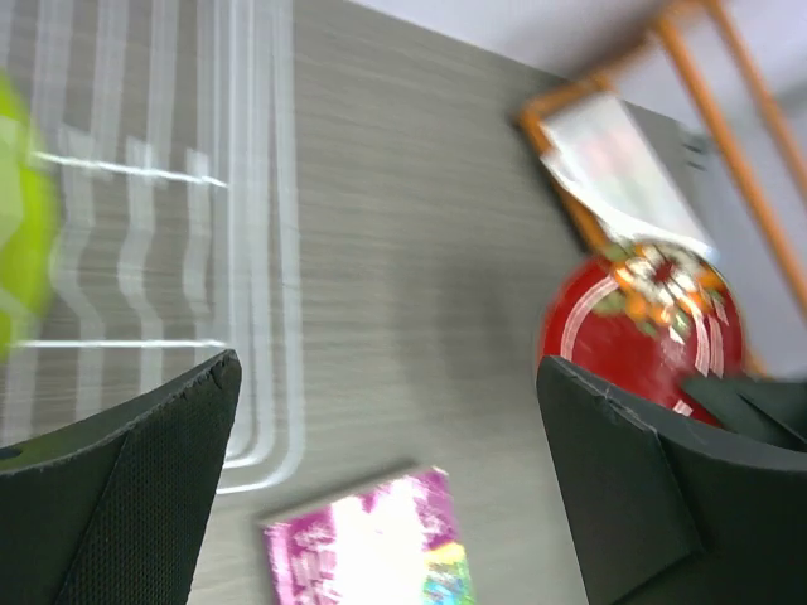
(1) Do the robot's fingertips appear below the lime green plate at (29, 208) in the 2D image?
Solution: Yes.
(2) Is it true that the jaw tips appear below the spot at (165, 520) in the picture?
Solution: No.
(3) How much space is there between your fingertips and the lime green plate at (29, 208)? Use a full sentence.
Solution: The separation between the fingertips and the lime green plate at (29, 208) measures 24.4 cm.
